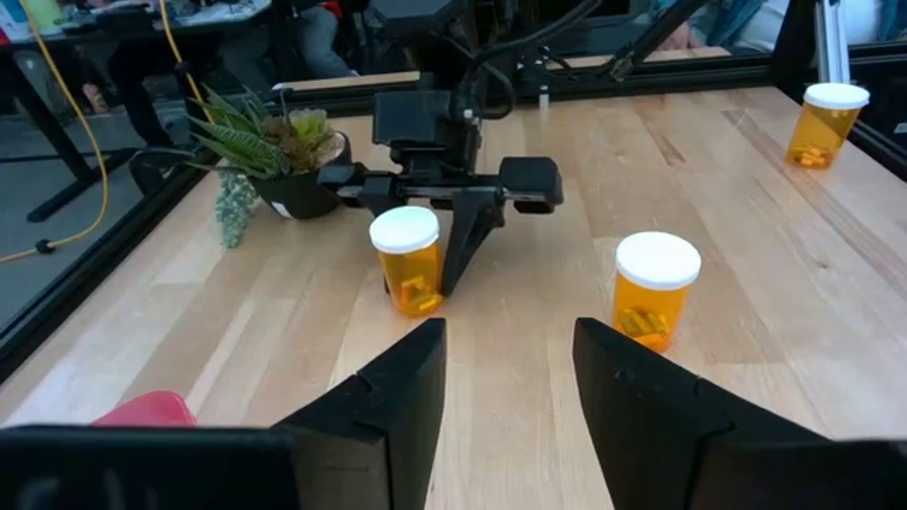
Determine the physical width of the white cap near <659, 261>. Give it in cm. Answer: 4.4 centimetres
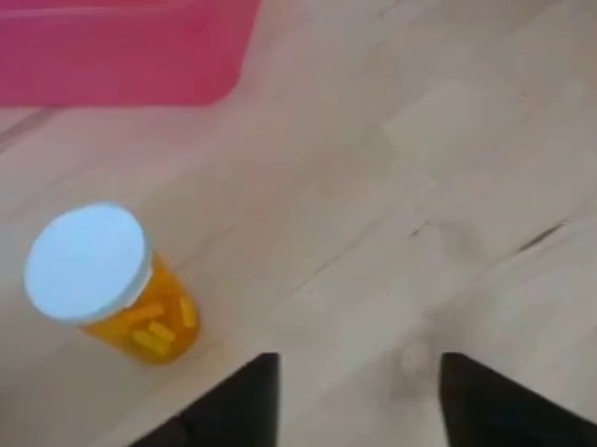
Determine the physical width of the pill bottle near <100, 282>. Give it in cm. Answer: 4.1 centimetres
